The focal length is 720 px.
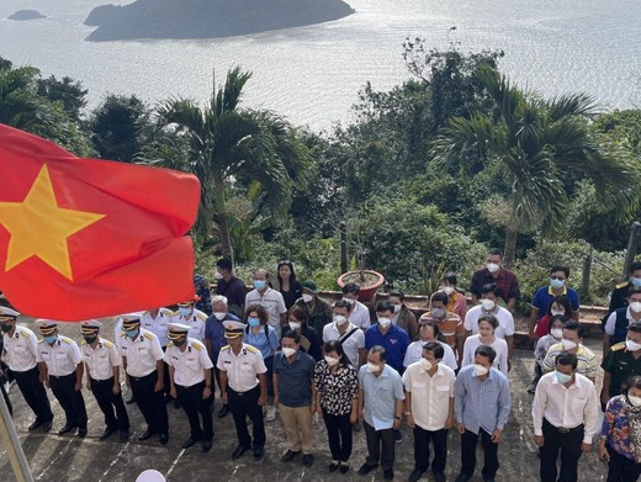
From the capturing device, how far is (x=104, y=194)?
12.8 ft

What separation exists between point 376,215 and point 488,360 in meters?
7.09

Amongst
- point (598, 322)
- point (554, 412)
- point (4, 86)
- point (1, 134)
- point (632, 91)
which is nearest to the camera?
point (1, 134)

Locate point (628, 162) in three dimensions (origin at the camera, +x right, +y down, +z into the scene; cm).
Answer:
(398, -102, 945)

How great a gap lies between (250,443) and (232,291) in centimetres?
197

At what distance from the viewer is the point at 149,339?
6955mm

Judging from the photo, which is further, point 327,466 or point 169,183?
point 327,466

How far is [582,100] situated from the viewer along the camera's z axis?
978cm

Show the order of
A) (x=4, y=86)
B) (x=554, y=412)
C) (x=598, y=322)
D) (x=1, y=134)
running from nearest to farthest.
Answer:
(x=1, y=134), (x=554, y=412), (x=598, y=322), (x=4, y=86)

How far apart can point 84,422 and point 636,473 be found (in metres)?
5.24

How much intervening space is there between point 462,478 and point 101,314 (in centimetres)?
387

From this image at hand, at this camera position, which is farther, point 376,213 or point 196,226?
point 376,213

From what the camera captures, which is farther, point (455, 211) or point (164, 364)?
point (455, 211)

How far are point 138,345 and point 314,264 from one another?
658 cm

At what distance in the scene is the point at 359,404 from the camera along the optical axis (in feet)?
20.7

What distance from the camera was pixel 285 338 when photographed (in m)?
6.38

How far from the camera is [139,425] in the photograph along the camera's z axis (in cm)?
758

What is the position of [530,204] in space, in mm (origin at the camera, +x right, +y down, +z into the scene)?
(2674, -469, 9259)

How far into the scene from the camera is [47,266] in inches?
150

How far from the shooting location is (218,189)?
34.0 ft

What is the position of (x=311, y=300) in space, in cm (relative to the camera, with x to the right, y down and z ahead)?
(-10, 63, 767)

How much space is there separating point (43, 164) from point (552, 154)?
7245 millimetres

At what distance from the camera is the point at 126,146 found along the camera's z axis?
2168 cm
